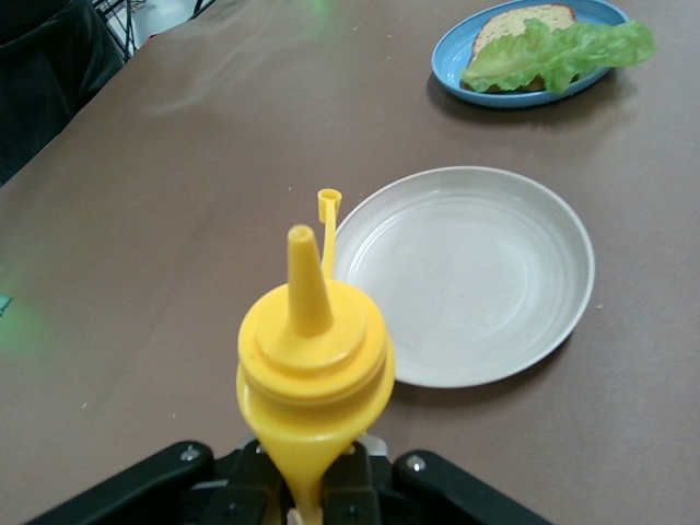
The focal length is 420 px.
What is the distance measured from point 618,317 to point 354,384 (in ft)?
0.841

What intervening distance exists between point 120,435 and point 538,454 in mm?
311

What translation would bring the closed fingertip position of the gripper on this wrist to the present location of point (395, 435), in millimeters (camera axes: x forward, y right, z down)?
(115, 39, 54)

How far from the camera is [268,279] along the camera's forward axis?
0.392 meters

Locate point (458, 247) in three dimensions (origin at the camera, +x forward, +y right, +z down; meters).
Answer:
(0.345, 0.086, -0.013)

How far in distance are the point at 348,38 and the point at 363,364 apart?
64.4cm

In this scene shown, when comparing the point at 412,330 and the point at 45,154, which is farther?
the point at 45,154

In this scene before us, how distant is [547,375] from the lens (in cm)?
27.4

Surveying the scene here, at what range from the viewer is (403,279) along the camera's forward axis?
342 millimetres

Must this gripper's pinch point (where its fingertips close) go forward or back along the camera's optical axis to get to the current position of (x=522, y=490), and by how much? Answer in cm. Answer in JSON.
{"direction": "forward", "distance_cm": 7.8}

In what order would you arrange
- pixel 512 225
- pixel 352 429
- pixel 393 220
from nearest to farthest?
1. pixel 352 429
2. pixel 512 225
3. pixel 393 220

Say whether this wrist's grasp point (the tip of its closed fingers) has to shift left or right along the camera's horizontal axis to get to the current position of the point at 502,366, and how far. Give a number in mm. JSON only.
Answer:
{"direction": "right", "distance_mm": 105}

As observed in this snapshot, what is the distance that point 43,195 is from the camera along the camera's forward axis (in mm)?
614

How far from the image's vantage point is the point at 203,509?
0.341 feet

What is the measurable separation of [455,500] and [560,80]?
15.75 inches

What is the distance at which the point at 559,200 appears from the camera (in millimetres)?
317

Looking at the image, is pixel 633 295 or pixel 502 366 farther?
pixel 633 295

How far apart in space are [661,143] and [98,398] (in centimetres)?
53.1

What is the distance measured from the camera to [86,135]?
694 mm

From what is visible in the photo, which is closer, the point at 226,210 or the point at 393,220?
the point at 393,220

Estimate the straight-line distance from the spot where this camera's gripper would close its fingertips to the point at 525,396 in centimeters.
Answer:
16.4

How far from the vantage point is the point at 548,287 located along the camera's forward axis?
29.8 centimetres

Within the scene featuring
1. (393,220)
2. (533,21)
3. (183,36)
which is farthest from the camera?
(183,36)

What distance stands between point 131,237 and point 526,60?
0.467m

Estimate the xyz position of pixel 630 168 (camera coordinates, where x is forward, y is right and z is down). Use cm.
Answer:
(35.0, 23.2, -8.0)

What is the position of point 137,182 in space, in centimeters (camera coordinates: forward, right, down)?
(56.0, -28.7, -10.9)

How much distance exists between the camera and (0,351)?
439mm
